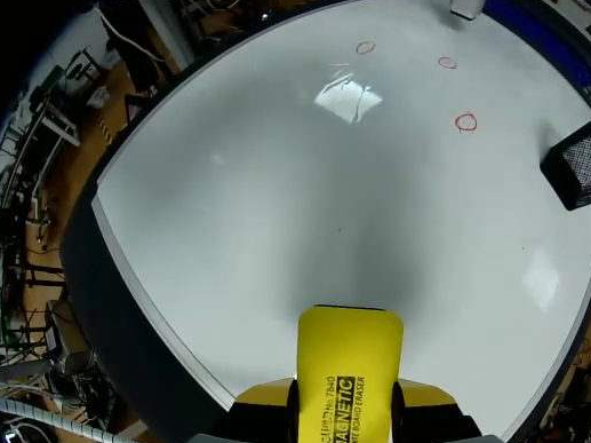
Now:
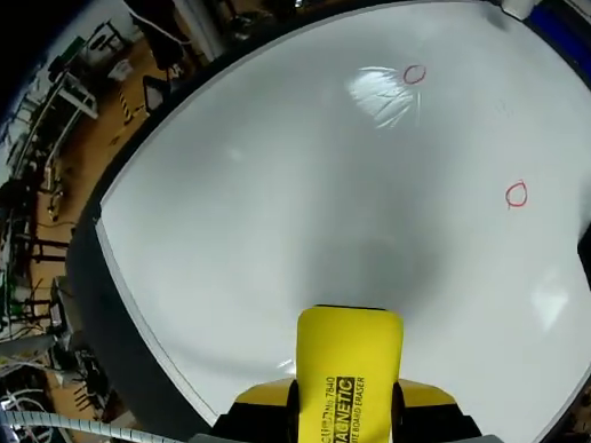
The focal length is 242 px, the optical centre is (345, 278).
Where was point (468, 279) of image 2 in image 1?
[431, 185]
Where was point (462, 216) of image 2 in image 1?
[415, 138]
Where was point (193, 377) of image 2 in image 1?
[175, 315]
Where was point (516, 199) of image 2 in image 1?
[466, 125]
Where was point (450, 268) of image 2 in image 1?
[412, 176]
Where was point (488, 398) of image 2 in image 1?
[485, 309]
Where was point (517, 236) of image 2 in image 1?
[472, 152]
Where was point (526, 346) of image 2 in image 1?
[510, 252]
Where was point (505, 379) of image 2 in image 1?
[497, 287]
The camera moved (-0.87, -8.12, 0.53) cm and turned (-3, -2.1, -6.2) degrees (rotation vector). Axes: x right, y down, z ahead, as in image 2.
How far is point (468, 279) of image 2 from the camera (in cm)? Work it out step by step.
Same point in image 1: (431, 185)
Lens distortion: too large to triangulate
Depth ~ 17.4 cm
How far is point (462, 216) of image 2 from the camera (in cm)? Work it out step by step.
Same point in image 1: (415, 138)
Lens distortion: too large to triangulate
Depth ~ 17.4 cm
